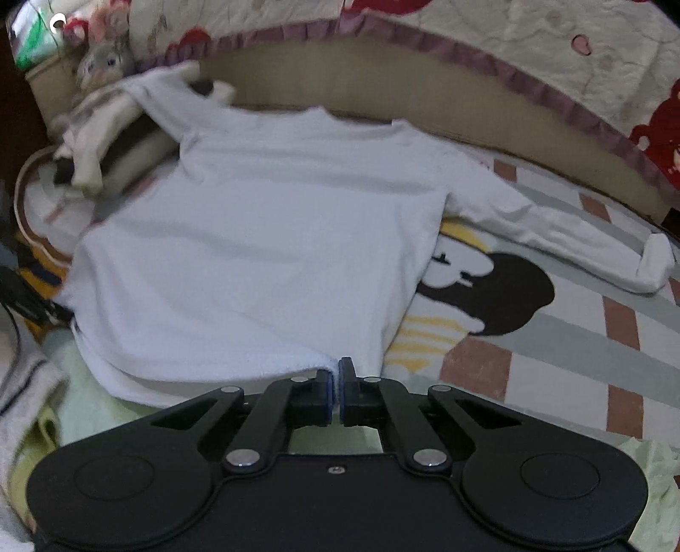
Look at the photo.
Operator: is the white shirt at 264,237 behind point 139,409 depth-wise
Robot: yes
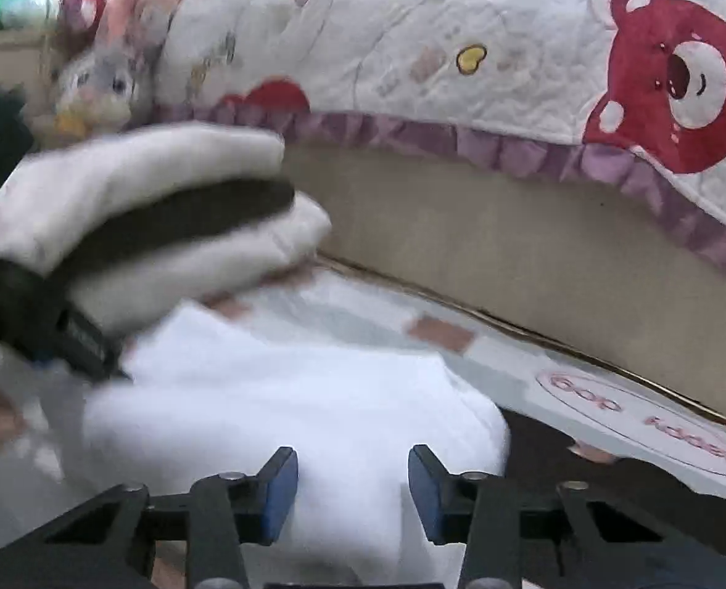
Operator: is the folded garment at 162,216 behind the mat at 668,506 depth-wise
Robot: yes
